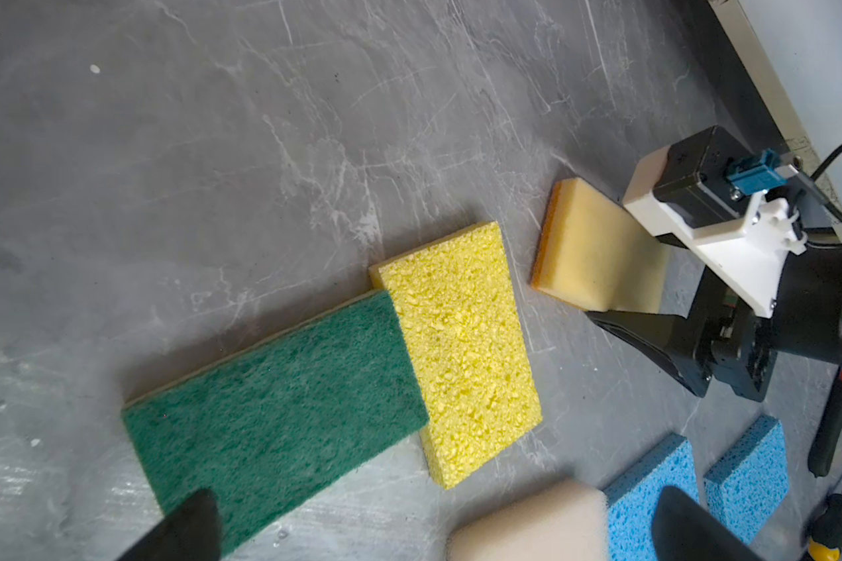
[request] 10 centimetres forward along the gripper axis — would that still leave it short of the dark green sponge at (271, 405)? True or false?
[reply] False
[request] Give the lateral move that would center the gripper on the dark green sponge at (271, 405). Use centimeters.
[reply] 7.0 centimetres left
